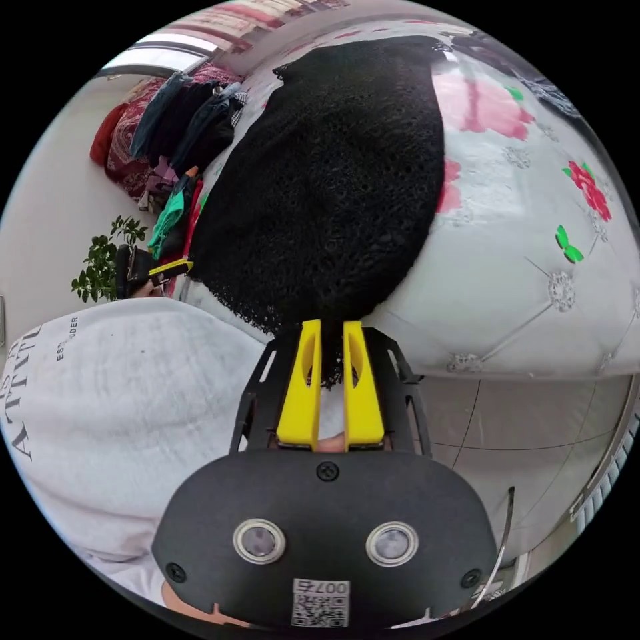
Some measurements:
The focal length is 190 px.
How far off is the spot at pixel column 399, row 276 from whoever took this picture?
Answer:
149 mm.
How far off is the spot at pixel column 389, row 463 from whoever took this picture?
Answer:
45 mm.
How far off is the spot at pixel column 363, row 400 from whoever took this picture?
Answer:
71 mm.
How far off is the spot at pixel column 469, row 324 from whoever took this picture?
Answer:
125 mm.
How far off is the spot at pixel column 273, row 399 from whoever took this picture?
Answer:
72 mm.
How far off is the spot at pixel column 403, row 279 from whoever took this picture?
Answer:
152 mm.
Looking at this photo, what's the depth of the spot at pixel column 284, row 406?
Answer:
Maybe 69 mm.
